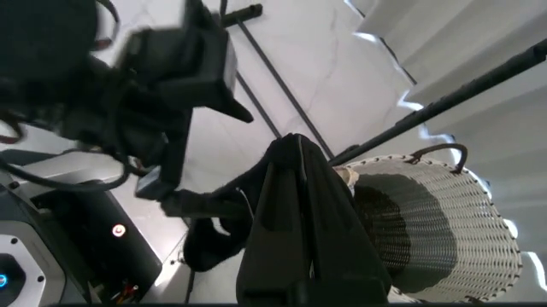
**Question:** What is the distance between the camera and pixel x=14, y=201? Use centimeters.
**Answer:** 36.9 centimetres

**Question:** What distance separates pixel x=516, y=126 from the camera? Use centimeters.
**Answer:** 106.7 centimetres

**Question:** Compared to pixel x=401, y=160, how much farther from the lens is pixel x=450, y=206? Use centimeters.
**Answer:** 13.1 centimetres

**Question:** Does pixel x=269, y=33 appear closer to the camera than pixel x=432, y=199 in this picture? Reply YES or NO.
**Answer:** NO

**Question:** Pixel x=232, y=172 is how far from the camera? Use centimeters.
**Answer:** 97.7 centimetres

